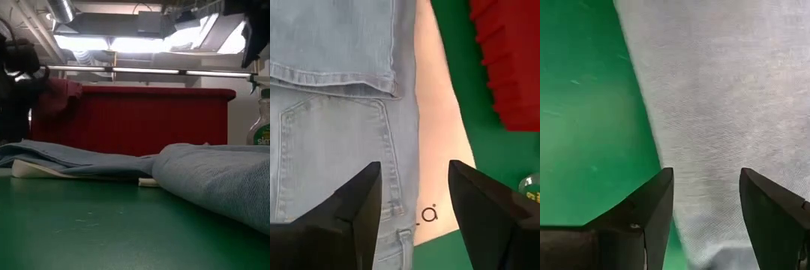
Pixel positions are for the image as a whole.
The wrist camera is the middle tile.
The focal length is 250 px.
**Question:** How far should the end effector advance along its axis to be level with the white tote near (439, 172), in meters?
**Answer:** Roughly 0.200 m ahead of the tips.

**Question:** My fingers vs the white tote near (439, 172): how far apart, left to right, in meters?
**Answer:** About 0.059 m right.

